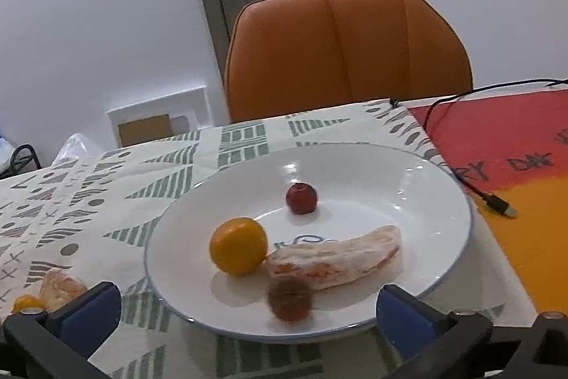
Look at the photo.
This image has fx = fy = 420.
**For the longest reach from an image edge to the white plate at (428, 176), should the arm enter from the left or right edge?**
left

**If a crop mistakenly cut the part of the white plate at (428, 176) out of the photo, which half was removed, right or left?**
right

